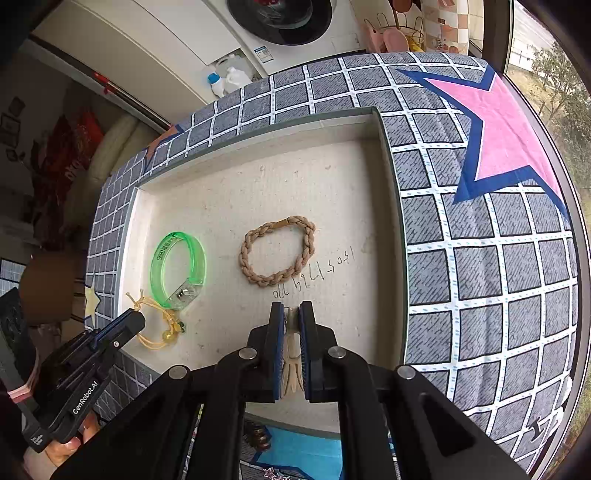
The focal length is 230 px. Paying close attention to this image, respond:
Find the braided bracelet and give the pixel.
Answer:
[277,250]

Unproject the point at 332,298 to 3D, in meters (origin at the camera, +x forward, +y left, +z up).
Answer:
(0.144, -0.028, -0.030)

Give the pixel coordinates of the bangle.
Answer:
[179,269]

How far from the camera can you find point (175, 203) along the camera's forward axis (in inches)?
9.38

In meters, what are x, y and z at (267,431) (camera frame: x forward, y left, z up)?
(0.141, 0.017, -0.145)

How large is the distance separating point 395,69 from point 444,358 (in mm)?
260

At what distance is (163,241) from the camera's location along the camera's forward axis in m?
0.213

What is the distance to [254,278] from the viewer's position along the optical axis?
165mm

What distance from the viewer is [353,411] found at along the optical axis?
0.158ft

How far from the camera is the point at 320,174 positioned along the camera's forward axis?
6.61 inches

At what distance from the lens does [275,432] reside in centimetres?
14.1

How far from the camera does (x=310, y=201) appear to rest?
0.546 feet

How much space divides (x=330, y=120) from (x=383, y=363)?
17.1 cm

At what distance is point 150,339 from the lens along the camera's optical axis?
214 mm

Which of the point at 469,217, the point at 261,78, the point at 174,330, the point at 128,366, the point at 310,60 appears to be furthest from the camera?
the point at 261,78

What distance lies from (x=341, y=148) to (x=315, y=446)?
236mm

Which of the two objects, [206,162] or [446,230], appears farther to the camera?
[206,162]

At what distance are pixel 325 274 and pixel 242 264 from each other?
0.063 metres

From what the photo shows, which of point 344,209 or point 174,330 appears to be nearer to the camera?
point 344,209

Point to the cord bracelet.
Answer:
(159, 328)
